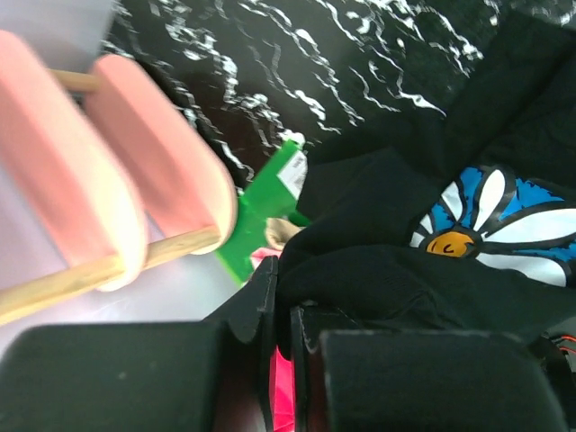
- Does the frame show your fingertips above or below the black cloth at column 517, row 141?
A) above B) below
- B)
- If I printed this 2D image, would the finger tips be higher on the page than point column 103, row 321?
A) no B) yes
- B)
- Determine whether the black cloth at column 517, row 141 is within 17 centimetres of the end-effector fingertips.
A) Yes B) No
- B)
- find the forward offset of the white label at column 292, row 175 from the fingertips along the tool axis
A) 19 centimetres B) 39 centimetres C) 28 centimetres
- C)
